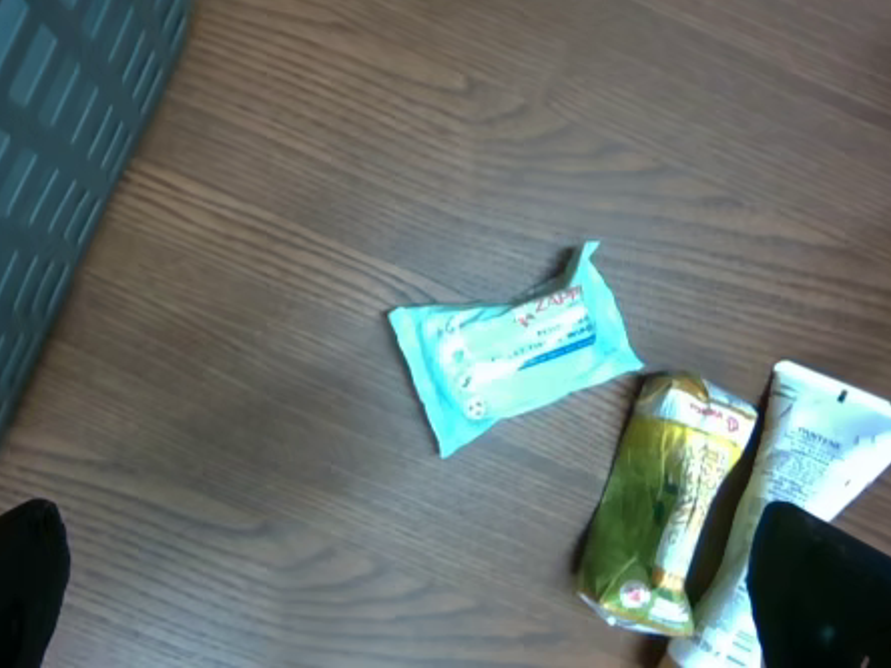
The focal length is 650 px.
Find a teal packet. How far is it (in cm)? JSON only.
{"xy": [500, 358], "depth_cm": 35.0}
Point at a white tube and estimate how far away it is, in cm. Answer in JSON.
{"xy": [839, 434], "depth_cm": 35.7}
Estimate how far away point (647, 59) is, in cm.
39.8
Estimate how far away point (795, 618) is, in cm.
7.9
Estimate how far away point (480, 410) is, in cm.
35.3
